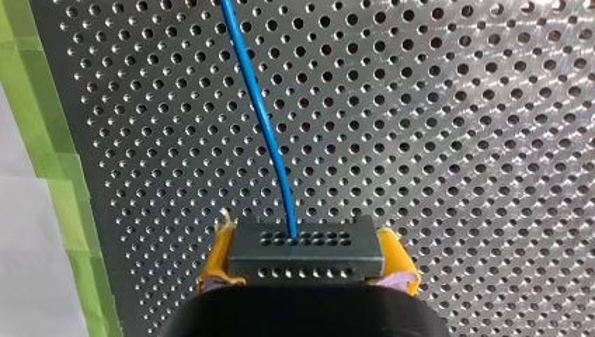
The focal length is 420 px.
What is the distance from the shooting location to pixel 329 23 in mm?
320

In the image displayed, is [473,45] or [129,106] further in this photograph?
[129,106]

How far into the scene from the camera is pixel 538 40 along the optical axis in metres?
0.299

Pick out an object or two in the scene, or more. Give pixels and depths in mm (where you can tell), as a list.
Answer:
- black connector (305, 246)
- green tape (44, 127): 382 mm

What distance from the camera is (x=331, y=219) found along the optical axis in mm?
384

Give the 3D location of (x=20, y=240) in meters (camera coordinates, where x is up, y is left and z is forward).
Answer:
(-0.064, 0.296, 0.450)

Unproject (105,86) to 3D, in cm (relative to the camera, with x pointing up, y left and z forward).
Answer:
(7.9, 16.3, 35.7)

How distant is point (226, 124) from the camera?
357mm

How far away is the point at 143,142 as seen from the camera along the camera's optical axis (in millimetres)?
375

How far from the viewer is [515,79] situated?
312 millimetres

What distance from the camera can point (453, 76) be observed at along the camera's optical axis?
1.039 feet

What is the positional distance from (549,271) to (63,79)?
0.453 metres

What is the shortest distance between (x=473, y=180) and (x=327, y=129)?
0.417 feet

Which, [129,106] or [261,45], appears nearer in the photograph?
[261,45]

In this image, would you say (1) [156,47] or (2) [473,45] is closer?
(2) [473,45]

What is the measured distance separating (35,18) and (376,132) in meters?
0.290

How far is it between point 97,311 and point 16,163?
181 millimetres

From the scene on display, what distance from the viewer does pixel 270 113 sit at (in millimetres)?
347
